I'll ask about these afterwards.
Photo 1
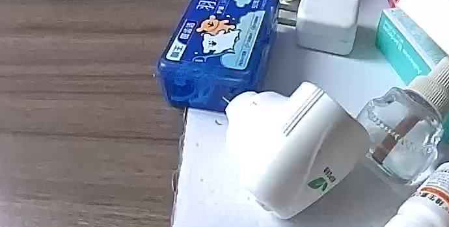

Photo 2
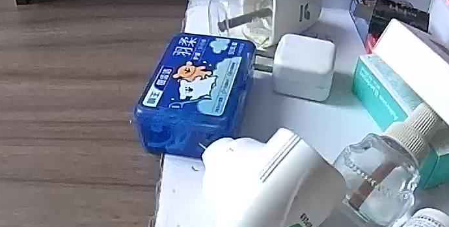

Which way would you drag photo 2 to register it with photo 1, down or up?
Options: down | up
up

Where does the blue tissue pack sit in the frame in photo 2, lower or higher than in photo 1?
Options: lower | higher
lower

